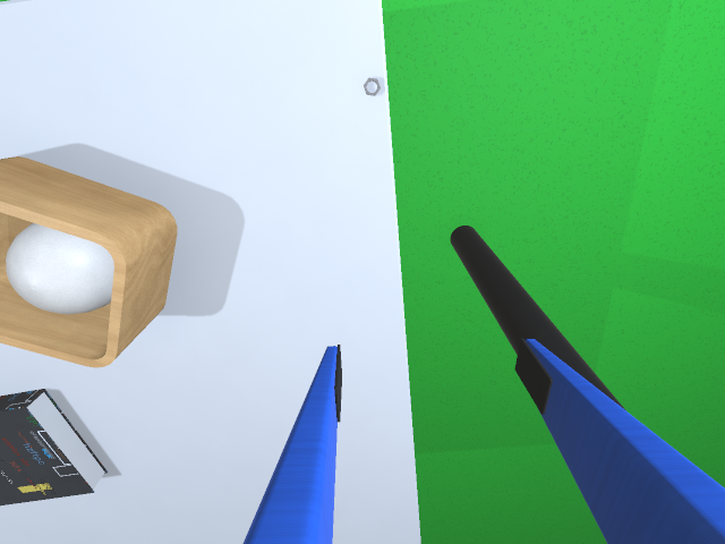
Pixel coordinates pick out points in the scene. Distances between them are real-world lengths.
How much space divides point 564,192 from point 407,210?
1.643 feet

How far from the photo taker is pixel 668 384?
4.916 feet

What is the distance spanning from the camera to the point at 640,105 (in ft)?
3.46

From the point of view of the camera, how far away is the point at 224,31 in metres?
0.22

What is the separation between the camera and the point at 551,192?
1163 mm

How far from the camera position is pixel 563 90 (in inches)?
40.89

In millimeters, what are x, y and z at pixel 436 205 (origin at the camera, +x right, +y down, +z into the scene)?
(240, -215, 1184)

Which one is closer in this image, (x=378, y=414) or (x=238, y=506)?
(x=378, y=414)

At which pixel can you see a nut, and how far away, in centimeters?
[377, 84], 22.8 centimeters

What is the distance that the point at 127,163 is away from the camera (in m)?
0.26

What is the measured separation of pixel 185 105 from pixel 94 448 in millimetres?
360

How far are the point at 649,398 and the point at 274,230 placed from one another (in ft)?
6.13

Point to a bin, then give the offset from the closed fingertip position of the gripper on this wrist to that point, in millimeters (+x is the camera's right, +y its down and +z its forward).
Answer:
[103,222], offset (-172, -52, 123)

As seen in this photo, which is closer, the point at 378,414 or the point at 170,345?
the point at 170,345

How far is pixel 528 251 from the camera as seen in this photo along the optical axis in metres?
1.25

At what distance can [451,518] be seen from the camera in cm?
188.8

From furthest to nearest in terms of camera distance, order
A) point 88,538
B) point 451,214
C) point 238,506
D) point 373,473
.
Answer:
point 451,214 → point 88,538 → point 238,506 → point 373,473

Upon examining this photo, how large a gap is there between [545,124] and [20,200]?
1.20 metres

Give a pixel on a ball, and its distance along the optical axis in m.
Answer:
(59, 271), 0.218 m

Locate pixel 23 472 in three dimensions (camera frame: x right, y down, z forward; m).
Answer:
(-0.334, 0.197, 0.360)
